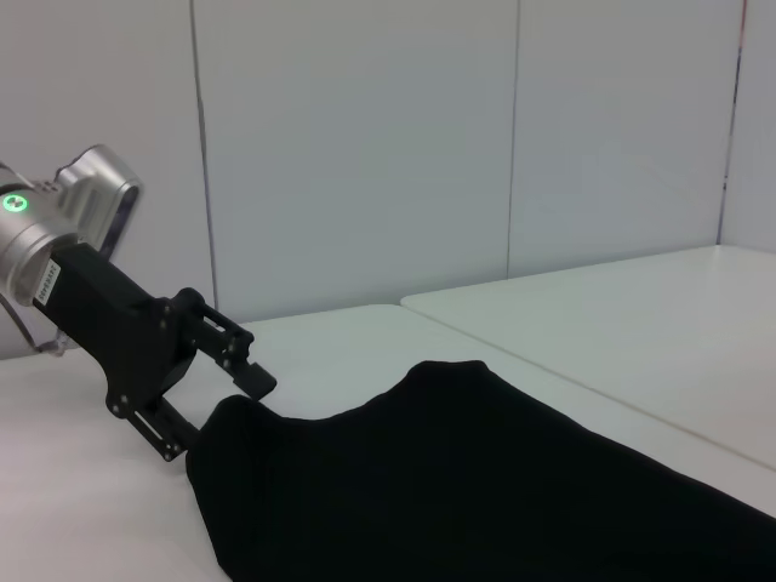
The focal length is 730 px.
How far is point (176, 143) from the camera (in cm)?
71.2
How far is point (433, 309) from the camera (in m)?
0.82
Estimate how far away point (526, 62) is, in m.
0.89
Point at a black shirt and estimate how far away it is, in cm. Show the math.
Position in the image: (485, 486)
Edges: (187, 471), (673, 471)
Size in the image = 673 - 187 = 486 px
True size: about 29.7 cm
Distance from the camera = focal length * true size / size in the image = 730 * 29.7 / 486 = 44.6 cm
